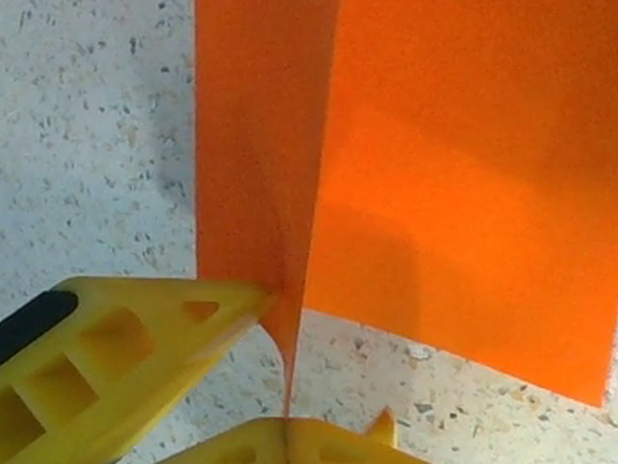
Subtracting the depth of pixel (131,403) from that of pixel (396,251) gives 33mm.
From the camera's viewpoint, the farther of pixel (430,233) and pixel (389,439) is pixel (389,439).
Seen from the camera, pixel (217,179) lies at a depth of 169mm.
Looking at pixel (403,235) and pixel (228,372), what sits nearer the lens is pixel (403,235).
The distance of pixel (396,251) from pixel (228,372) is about 69mm.
